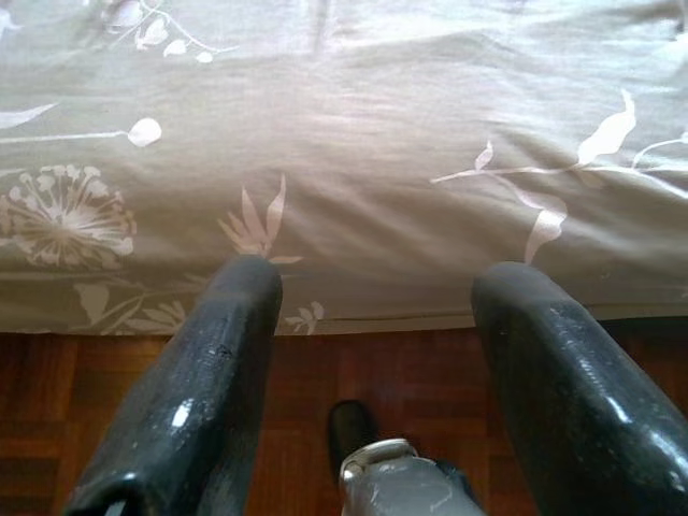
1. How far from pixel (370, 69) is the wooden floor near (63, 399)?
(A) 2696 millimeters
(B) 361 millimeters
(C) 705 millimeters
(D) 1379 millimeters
C
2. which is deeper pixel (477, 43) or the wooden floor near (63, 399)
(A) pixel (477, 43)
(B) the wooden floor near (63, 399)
B
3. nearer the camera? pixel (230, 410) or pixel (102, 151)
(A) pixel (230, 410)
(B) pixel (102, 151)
A
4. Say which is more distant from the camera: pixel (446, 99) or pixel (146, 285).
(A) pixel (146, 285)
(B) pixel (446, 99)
A
